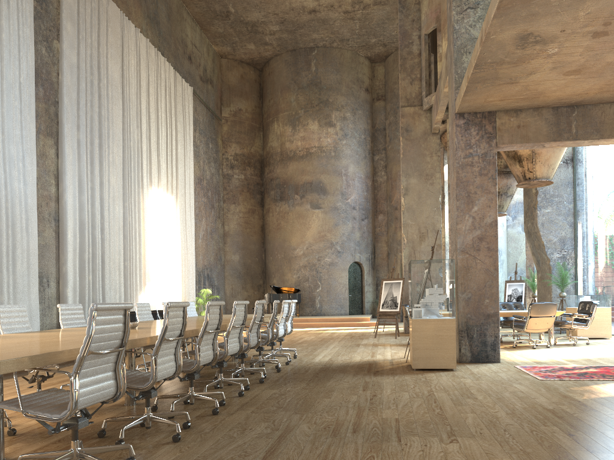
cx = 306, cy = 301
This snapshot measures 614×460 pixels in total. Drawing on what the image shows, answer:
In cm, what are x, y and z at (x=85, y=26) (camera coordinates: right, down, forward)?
(-507, -630, 1205)

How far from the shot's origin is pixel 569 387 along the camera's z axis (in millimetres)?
5817

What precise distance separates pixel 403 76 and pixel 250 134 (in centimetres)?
992

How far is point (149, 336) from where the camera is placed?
3984 mm

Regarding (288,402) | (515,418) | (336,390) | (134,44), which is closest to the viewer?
(515,418)

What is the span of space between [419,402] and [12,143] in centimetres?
881

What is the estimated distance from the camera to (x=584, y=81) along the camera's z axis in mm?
6977

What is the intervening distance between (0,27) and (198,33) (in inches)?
474

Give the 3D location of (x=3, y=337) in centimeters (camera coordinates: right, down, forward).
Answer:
(-242, 29, 421)

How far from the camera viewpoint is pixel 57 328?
36.5 feet

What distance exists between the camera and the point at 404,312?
11.2 m

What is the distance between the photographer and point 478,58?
6269 millimetres

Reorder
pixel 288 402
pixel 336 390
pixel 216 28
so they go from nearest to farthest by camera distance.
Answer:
1. pixel 288 402
2. pixel 336 390
3. pixel 216 28

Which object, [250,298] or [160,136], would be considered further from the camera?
[250,298]

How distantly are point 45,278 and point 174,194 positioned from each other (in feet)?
23.3

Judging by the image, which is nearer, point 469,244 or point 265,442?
point 265,442

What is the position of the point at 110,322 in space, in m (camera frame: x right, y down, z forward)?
(-1.14, 0.12, 3.05)

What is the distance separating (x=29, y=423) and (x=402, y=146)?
42.5 feet

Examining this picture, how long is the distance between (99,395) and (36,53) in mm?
10285

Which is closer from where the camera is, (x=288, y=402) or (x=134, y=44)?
(x=288, y=402)

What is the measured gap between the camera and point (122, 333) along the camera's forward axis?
3215 millimetres

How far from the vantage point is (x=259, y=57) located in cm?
2284

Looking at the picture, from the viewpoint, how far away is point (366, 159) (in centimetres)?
2290
